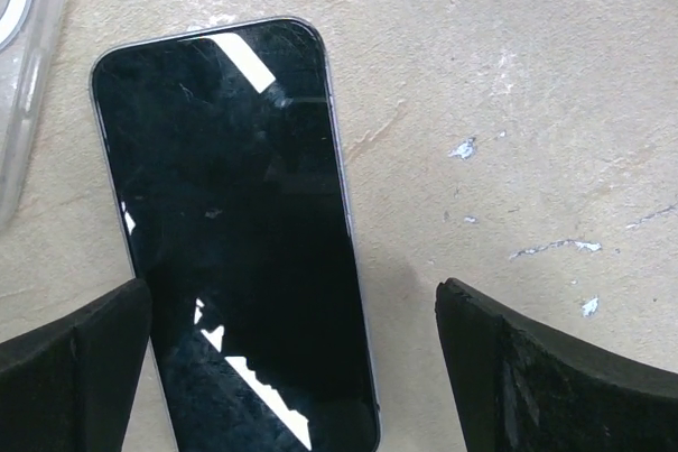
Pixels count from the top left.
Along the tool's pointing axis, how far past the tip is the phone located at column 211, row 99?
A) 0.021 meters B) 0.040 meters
B

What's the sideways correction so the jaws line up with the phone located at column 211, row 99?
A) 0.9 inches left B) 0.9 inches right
A

